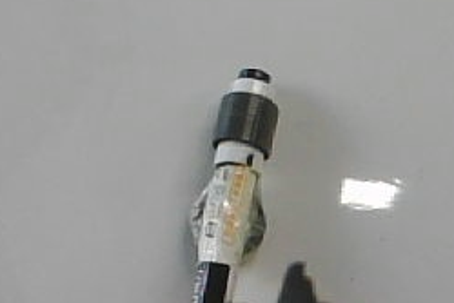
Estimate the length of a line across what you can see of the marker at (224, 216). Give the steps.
Physical size ≈ 2.9 cm
Edges: (193, 213), (263, 221)
Apparent size = √((263 - 193)² + (221 - 213)²) = 70 px
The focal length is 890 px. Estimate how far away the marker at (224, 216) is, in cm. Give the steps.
Distance = focal length × physical size / apparent size = 890 × 2.9 / 70 = 36.9 cm
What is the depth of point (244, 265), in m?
0.358
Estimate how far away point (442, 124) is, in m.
0.364
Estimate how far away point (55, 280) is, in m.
0.356
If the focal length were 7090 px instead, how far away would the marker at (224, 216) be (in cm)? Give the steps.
Distance = focal length × physical size / apparent size = 7090 × 2.9 / 70 = 293.7 cm
